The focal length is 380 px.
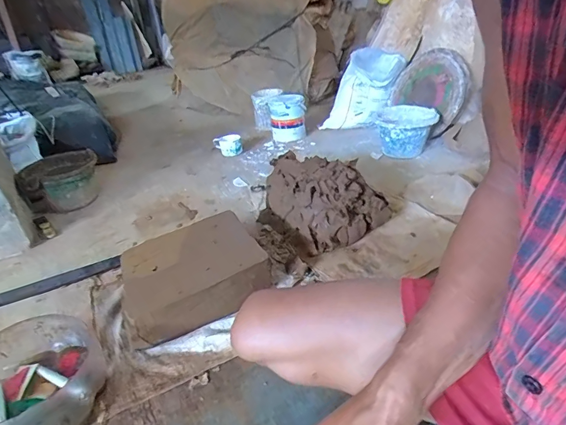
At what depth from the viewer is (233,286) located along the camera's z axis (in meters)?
0.84

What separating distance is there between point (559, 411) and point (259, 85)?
248.2cm

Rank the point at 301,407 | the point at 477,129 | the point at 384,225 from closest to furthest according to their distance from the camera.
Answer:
the point at 301,407 < the point at 384,225 < the point at 477,129

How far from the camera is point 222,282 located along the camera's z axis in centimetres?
82.5

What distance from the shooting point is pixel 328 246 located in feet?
3.43

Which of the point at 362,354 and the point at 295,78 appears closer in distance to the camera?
the point at 362,354

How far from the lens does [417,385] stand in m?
0.29

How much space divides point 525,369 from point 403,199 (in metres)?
1.06

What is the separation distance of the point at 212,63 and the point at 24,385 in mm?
1988

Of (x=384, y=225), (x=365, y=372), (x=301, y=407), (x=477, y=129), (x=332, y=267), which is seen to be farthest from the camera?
(x=477, y=129)

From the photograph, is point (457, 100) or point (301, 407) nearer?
point (301, 407)

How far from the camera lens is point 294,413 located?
0.69 m

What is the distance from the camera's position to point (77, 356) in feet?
2.59

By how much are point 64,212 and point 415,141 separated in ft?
4.37

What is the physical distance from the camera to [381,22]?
6.777 ft

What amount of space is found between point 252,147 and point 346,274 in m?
0.99

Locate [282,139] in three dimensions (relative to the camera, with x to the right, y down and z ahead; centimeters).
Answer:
(-0.1, -34.9, 182.1)

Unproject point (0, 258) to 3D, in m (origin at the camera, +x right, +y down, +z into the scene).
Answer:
(-0.859, 0.140, 1.157)

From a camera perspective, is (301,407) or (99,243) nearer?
(301,407)

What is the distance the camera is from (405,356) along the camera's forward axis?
299 mm

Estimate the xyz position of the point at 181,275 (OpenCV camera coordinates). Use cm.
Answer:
(-22.8, 14.1, 85.0)

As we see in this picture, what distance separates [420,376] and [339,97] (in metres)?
1.68

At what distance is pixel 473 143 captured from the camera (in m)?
1.50
